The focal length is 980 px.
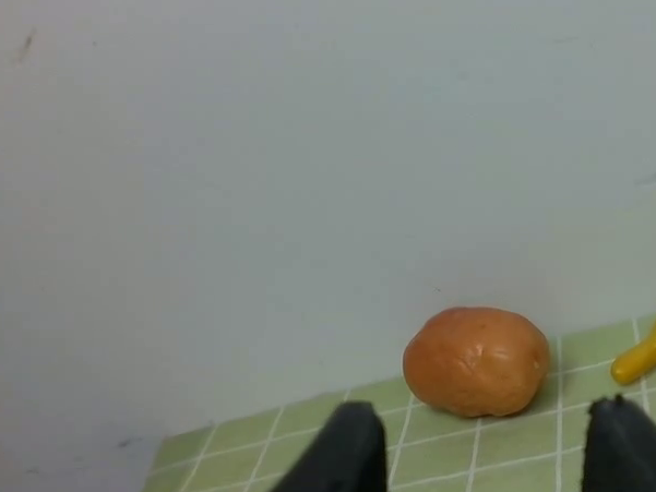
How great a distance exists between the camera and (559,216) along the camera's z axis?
19.22 inches

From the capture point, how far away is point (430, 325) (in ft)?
1.602

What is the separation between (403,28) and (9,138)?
20.7cm

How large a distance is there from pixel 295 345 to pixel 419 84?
0.167 metres

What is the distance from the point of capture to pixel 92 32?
1.597 ft

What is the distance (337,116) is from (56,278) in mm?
183

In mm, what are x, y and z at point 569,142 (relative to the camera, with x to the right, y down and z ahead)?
(117, -51, 469)

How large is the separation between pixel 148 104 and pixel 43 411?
20.5cm

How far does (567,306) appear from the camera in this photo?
511mm

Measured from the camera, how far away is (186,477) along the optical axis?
1.787 ft

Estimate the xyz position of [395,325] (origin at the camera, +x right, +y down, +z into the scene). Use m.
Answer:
(0.036, 0.043, 0.534)

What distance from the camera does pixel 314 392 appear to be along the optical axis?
1.845 ft

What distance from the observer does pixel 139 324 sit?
0.559 metres

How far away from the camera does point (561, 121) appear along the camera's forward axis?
465 millimetres

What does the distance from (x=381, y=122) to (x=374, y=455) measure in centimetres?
39.0

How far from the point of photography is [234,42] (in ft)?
1.563

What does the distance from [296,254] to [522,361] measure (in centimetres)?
13.5

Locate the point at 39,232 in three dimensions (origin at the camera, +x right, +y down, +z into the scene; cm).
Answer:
(-14.9, -0.7, 54.3)
